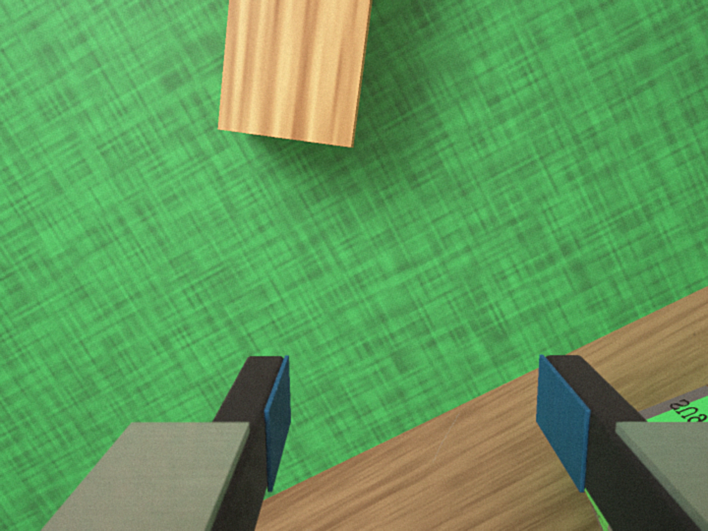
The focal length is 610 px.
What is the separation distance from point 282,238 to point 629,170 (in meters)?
0.123

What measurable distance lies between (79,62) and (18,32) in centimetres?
2.2

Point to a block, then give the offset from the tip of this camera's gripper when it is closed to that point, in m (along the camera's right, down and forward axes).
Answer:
(294, 68), offset (-0.029, -0.080, 0.038)

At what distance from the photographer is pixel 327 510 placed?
236 mm

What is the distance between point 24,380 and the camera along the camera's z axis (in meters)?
0.227

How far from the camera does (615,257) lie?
0.215 m

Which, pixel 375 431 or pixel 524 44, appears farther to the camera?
pixel 375 431

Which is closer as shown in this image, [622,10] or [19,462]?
[622,10]

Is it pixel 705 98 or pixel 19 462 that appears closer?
pixel 705 98

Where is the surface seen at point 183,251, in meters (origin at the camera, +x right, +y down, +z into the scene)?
(-0.061, -0.005, 0.217)

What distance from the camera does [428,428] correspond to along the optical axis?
0.751ft

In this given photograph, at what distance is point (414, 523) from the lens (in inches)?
9.31

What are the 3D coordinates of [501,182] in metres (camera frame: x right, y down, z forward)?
(0.051, -0.029, 0.211)

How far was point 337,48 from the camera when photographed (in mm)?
165

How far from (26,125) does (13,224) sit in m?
0.035

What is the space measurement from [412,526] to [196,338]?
11.1 centimetres

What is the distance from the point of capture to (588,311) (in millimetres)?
219

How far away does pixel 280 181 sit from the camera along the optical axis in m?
0.212
